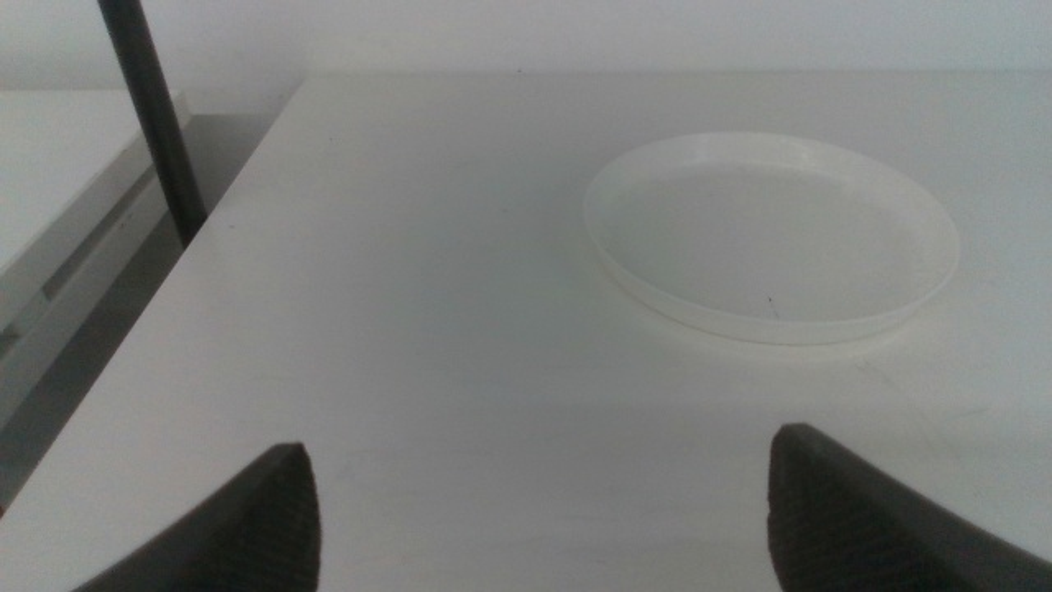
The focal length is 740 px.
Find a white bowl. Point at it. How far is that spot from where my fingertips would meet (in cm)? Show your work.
Where the fingertips would meet: at (549, 490), depth ≈ 11.9 cm
White bowl: at (773, 234), depth ≈ 39.8 cm
Forward = object depth - fingertip depth = 39.8 - 11.9 = 27.9 cm
Right of the fingertips ≈ 12.9 cm
Down from the fingertips ≈ -6.4 cm
Distance = √(forward² + right² + down²) = √(27.9² + 12.9² + (-6.4)²) = 31.4 cm
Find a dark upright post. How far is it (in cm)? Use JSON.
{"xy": [152, 114], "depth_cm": 38.8}
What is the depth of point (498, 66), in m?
0.581
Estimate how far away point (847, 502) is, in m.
0.093
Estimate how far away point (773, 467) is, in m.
0.116
